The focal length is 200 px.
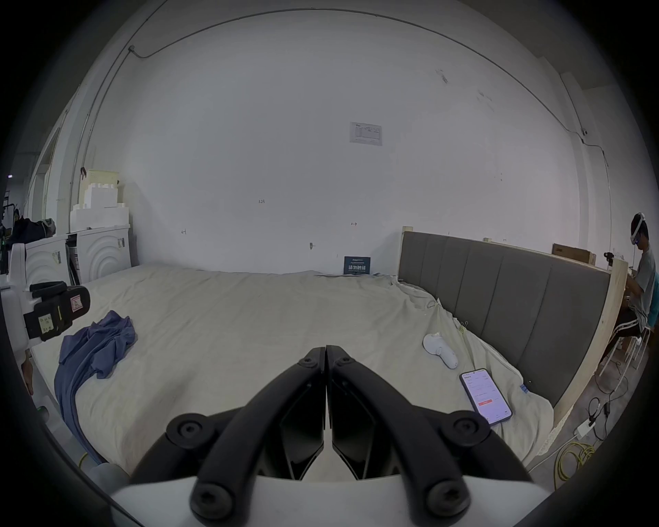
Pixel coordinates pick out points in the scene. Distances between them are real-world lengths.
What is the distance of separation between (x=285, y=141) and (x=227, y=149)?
16.64 inches

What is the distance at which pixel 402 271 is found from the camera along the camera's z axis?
1124 mm

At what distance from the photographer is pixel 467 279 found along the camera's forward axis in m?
0.54

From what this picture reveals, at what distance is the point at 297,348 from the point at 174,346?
0.35 m

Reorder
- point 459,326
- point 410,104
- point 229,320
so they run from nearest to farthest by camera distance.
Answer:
point 459,326 < point 229,320 < point 410,104

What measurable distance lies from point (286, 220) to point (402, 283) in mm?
804

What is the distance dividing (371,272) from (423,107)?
134.7 centimetres

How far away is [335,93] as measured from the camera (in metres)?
1.04

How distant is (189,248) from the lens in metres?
1.21

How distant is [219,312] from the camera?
0.61m

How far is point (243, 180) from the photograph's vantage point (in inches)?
45.03

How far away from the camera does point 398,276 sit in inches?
46.32

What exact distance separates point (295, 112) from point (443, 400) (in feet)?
5.24

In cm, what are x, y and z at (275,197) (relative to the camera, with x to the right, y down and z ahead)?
(-35.1, -42.9, 118.0)

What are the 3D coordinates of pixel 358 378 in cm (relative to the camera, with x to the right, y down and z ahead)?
(1.2, 4.7, 7.0)

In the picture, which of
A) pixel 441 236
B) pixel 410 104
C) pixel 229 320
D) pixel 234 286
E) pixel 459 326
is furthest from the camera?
pixel 410 104

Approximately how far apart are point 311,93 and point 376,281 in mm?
1355

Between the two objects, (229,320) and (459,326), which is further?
(229,320)

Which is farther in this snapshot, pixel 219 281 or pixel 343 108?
pixel 343 108

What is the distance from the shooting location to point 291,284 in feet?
3.20

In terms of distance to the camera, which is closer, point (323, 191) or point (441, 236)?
point (441, 236)

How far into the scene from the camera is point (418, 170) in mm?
1175

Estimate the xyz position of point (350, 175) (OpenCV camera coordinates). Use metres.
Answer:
(0.135, -0.569, 1.175)
